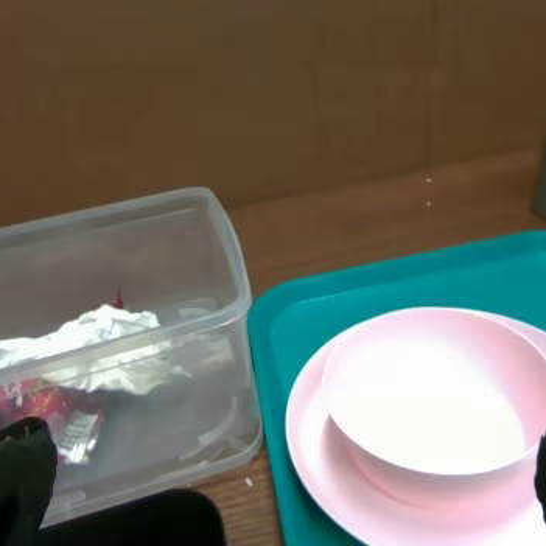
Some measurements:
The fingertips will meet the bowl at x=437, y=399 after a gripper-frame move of 85 mm to the right, 135 mm down and 170 mm forward.
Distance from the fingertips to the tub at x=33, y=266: 344 mm.
